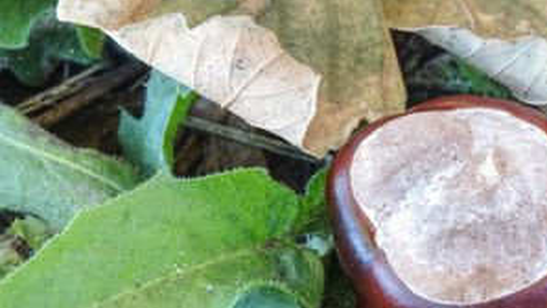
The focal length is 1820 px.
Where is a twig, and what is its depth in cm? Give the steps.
Location: (247, 139)
Edge pixels: (185, 120), (317, 159)
Size in the image = sqrt((317 - 185)**2 + (159 - 120)**2) = 138 px
Physical size ~ 1.6 cm
Distance = focal length * physical size / size in the image = 1820 * 1.6 / 138 = 21.1 cm
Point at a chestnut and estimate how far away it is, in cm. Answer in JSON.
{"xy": [479, 233], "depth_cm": 18.4}
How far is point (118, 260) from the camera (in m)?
0.181
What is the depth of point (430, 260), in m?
0.183
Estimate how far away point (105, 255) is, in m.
0.181
